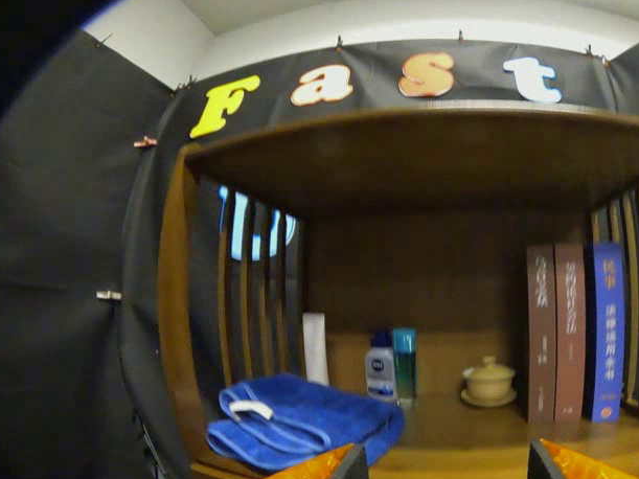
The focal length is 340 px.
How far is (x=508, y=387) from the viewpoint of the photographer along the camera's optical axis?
1.324ft

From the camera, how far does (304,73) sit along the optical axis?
129.8 cm

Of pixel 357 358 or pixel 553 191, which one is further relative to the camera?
pixel 357 358

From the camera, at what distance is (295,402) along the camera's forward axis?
1.189ft

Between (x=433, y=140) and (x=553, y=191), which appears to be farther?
(x=553, y=191)

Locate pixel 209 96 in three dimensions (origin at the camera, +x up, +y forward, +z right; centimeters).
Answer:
(76.9, 142.4, -58.5)

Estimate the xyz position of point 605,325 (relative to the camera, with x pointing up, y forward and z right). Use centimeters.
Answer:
(-10.9, 29.1, 33.5)

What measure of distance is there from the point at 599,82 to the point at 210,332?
5.930 feet

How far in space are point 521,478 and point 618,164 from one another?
41.9 cm

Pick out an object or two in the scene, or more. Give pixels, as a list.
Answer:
- pale wall (423,14)

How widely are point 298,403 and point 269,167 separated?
1.039ft

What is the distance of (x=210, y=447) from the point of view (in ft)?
1.035

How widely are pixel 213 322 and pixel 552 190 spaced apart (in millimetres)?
1045

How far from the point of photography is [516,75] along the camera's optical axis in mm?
1018

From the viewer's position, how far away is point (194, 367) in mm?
347

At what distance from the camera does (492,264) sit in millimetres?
534

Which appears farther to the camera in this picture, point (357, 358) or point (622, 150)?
point (357, 358)

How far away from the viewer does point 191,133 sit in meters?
1.369
